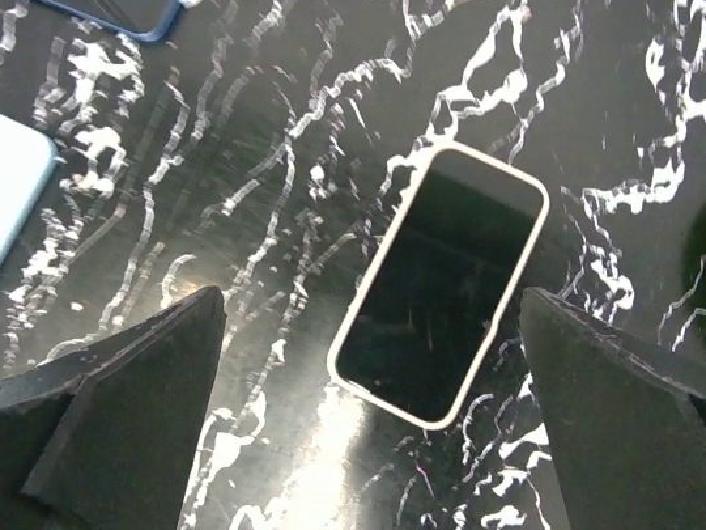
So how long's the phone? 15.3 centimetres
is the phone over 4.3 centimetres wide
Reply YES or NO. YES
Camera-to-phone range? 28.6 centimetres
